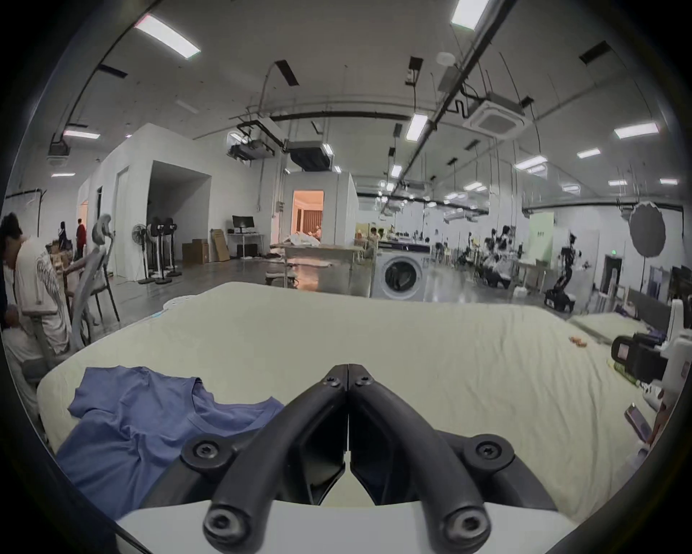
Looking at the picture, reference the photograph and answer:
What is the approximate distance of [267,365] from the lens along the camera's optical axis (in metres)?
0.429

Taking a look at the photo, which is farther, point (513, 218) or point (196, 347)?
point (513, 218)

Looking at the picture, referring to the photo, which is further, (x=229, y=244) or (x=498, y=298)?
(x=229, y=244)

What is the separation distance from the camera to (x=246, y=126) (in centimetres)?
380.4

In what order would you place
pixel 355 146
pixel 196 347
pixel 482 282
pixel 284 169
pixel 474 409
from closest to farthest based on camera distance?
pixel 474 409 → pixel 196 347 → pixel 482 282 → pixel 284 169 → pixel 355 146

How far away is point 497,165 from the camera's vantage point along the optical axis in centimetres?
517.8

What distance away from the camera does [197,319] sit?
22.48 inches

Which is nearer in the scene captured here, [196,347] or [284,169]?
[196,347]

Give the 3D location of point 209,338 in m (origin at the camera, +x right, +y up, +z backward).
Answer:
(-0.391, -0.175, -0.480)

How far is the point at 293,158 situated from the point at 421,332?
638.8cm

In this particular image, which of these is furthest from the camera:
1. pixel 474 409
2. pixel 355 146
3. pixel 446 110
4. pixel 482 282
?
pixel 355 146

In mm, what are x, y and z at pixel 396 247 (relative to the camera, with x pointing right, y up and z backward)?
(518, 311, -2076)

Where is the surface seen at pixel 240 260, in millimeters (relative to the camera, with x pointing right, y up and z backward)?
(-3044, 494, -5361)

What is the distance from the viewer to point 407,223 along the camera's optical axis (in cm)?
785.0

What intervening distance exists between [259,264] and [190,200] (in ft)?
9.094

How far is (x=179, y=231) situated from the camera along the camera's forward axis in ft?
14.630

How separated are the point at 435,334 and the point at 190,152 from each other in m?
5.583

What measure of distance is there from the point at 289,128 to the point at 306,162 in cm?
146.6

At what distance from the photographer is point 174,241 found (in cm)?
451.6

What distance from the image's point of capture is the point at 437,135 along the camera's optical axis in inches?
239.13

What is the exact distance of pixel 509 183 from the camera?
5.140 meters

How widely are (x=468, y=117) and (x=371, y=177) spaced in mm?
6449

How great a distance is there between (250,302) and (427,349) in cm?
69.6
